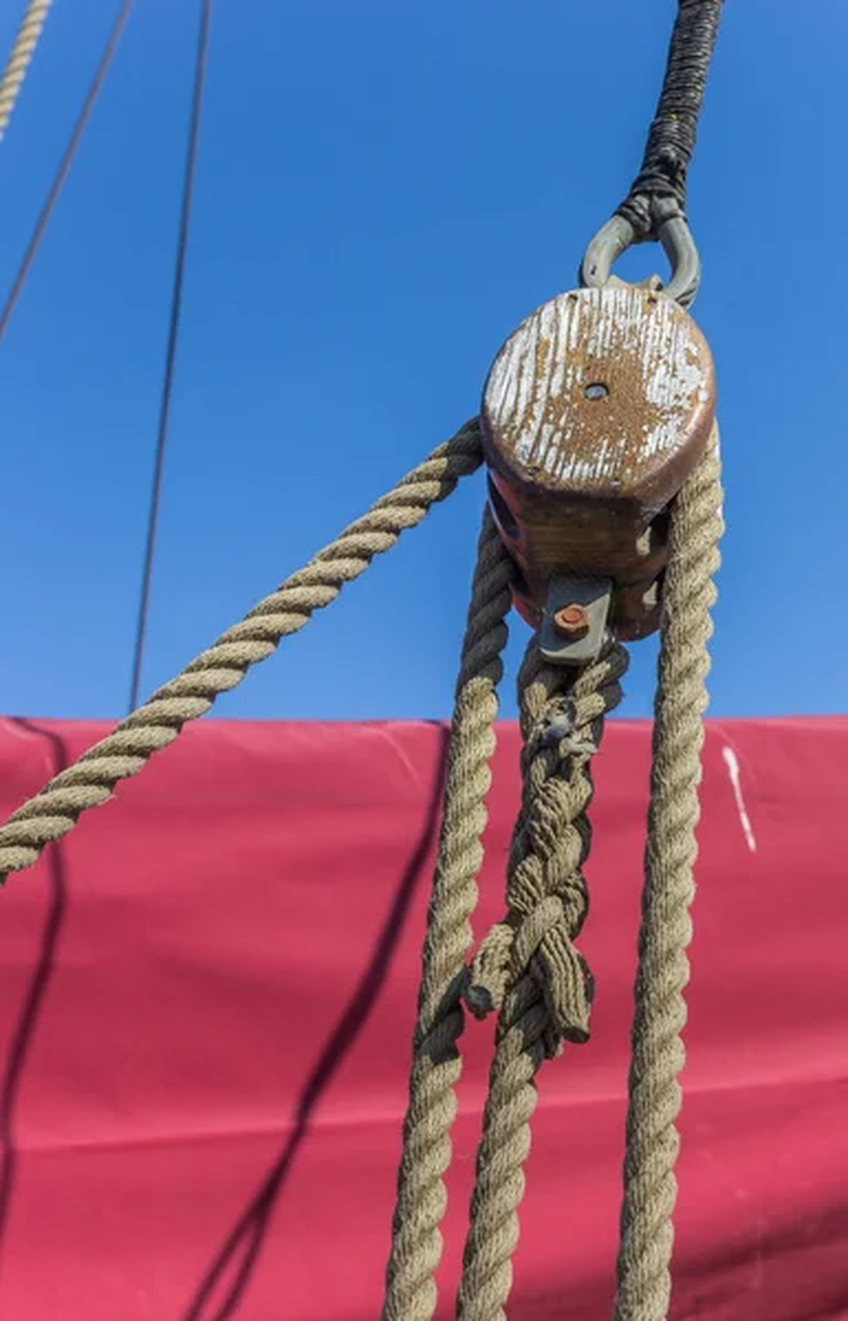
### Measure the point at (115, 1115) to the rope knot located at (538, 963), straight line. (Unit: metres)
0.788 metres.

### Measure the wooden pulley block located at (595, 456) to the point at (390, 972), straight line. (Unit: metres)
0.790 metres.

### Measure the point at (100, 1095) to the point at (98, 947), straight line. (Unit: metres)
0.137 metres.

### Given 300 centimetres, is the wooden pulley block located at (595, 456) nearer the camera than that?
Yep.

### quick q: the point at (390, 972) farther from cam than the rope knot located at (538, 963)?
Yep.

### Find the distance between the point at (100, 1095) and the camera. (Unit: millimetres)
1865 millimetres.

